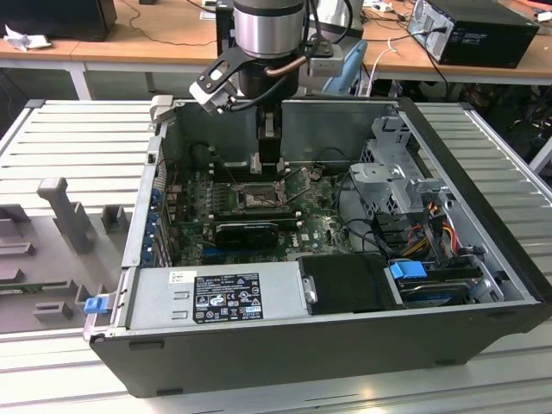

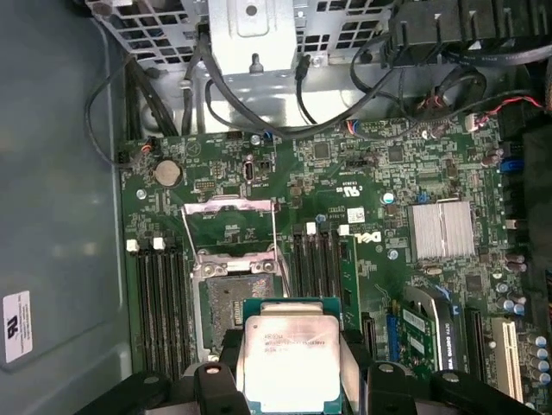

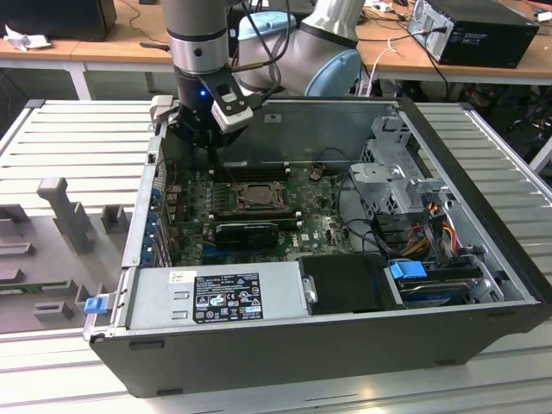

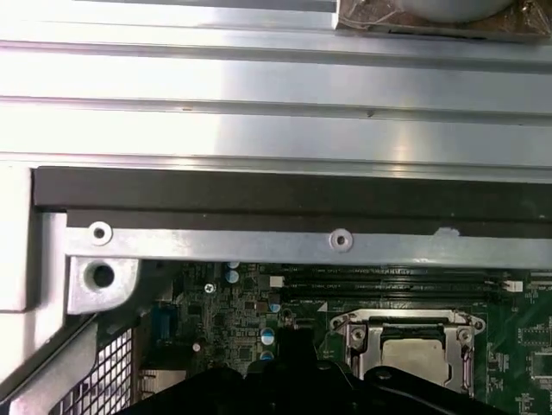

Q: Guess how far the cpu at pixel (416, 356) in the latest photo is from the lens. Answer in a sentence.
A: In camera coordinates, the cpu at pixel (416, 356) in the latest photo has a depth of 21.3 cm.
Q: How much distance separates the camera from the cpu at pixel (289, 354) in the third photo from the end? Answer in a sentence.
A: In camera coordinates, the cpu at pixel (289, 354) in the third photo from the end has a depth of 15.2 cm.
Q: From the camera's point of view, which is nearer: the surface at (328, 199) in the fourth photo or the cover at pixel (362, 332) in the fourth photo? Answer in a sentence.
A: Of the surface at (328, 199) in the fourth photo and the cover at pixel (362, 332) in the fourth photo, nearest the camera position is the surface at (328, 199) in the fourth photo.
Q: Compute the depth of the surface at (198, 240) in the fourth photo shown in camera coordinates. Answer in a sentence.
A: Looking through the camera, the surface at (198, 240) in the fourth photo shown is about 7.1 cm away.
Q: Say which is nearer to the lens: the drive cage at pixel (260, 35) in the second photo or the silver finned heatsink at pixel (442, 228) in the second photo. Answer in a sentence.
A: Out of the drive cage at pixel (260, 35) in the second photo and the silver finned heatsink at pixel (442, 228) in the second photo, closest to the camera is the drive cage.
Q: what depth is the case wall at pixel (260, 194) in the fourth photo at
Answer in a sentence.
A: Looking through the camera, the case wall at pixel (260, 194) in the fourth photo is about 7.1 cm away.
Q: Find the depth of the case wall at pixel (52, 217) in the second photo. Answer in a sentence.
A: From where the picture was taken, the case wall at pixel (52, 217) in the second photo is about 19.2 cm away.
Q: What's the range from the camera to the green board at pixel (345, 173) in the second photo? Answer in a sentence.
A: The camera sees the green board at pixel (345, 173) in the second photo at a depth of 27.1 cm.
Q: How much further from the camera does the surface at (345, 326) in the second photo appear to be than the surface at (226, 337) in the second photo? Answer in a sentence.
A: How much farther the surface at (345, 326) in the second photo is than the surface at (226, 337) in the second photo from the camera: 11.1 cm.
